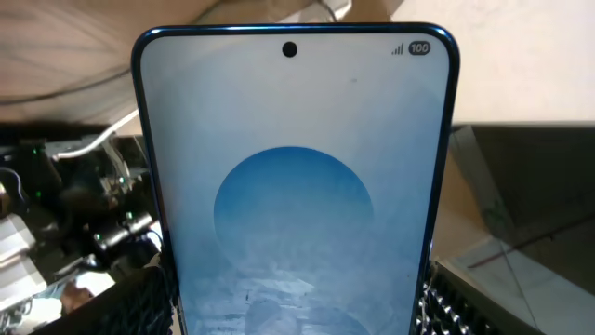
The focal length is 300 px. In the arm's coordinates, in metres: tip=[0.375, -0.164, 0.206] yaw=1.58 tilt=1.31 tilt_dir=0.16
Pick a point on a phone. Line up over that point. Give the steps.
Phone: pixel (296, 112)
Going straight down, the gripper lands at: (296, 274)
Error right in the image ≈ 0.023 m
Error up in the image ≈ 0.014 m
Image right, in the arm's axes = (cos(yaw), sin(yaw)) = (cos(1.58), sin(1.58)) = (-0.009, 1.000)
Image up, in the arm's axes = (-sin(yaw), cos(yaw)) = (-1.000, -0.009)
Move = error right × image right + error up × image up = 0.023 × (-0.009, 1.000) + 0.014 × (-1.000, -0.009) = (-0.014, 0.023) m
Target = tip + move = (0.375, -0.164) + (-0.014, 0.023) = (0.361, -0.141) m
Length of the move = √((-0.014)² + 0.023²) = 0.027 m
Lined up already (within 0.02 m)? 0.027 ≥ 0.02, so no
